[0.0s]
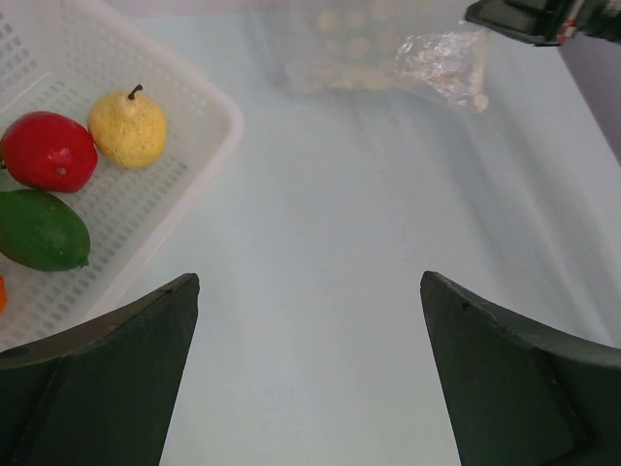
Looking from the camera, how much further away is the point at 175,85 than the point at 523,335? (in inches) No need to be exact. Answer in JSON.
{"answer_in": 11}
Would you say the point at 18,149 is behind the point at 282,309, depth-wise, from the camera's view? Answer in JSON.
{"answer": false}
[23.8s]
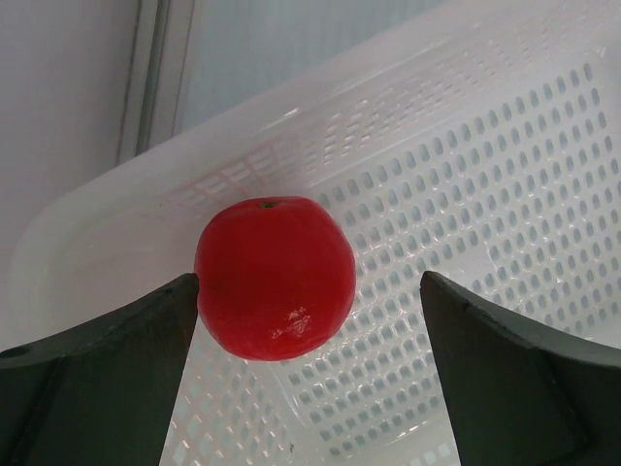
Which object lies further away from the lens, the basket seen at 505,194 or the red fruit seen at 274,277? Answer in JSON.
{"answer": "basket"}
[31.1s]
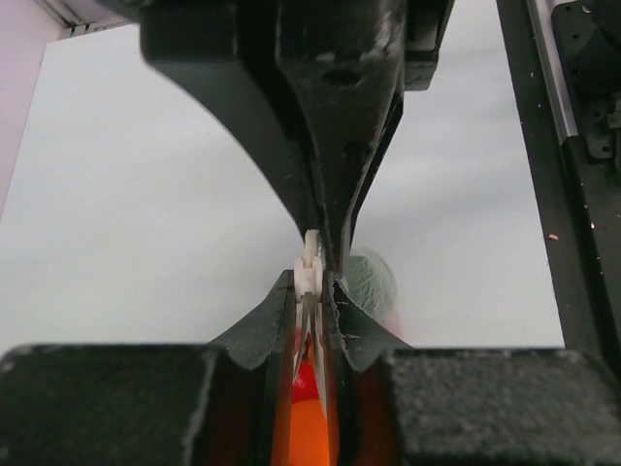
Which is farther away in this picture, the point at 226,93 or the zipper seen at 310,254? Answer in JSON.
{"answer": "zipper seen at 310,254"}
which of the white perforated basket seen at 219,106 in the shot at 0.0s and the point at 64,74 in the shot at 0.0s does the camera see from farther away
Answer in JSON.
{"answer": "point at 64,74 in the shot at 0.0s"}
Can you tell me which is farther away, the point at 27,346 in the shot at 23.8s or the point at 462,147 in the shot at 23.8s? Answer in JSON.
{"answer": "point at 462,147 in the shot at 23.8s"}
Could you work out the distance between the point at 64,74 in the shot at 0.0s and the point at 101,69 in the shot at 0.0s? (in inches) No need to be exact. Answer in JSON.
{"answer_in": 2}
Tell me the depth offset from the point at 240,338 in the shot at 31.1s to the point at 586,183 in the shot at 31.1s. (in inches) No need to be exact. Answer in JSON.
{"answer_in": 11}
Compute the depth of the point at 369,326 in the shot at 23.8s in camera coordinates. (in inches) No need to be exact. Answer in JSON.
{"answer_in": 9}
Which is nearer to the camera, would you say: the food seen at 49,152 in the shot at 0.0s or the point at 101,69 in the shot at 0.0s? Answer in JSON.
{"answer": "food seen at 49,152 in the shot at 0.0s"}
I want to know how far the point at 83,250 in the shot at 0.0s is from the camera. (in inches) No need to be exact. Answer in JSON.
{"answer_in": 13}
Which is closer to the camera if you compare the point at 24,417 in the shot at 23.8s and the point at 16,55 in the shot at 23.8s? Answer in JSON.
{"answer": "point at 24,417 in the shot at 23.8s"}
